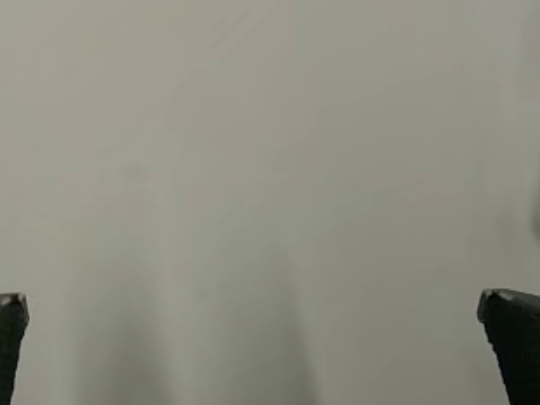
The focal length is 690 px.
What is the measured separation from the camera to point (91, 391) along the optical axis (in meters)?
0.147

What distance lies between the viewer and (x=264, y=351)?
0.151 m

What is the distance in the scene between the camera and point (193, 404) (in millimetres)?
147

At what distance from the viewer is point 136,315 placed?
154mm

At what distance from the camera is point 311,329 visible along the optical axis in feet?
0.502

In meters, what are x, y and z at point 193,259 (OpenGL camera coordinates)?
(-0.018, -0.013, -0.159)

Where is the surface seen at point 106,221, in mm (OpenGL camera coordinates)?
(-40, -5, -162)

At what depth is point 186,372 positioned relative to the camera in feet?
0.489

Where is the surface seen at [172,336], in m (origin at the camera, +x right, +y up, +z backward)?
(-0.022, -0.030, -0.152)

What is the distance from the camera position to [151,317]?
0.153m

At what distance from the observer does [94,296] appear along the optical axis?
0.508 ft

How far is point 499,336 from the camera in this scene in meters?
0.102
